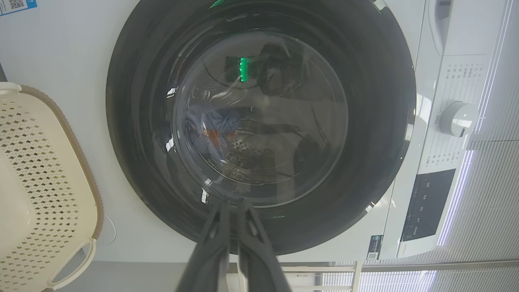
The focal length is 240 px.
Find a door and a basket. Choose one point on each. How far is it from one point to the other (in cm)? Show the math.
Door: at (366, 115), depth ~ 36.7 cm
Basket: at (25, 154), depth ~ 42.4 cm
Difference across the image ~ 60.0 cm
Depth difference = 42.4 - 36.7 = 5.7 cm
Straight-line distance = sqrt(difference across the image**2 + depth difference**2) = sqrt(60.0**2 + 5.7**2) = 60.3 cm
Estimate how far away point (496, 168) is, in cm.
58.5
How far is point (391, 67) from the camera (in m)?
0.32
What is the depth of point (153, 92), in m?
0.38
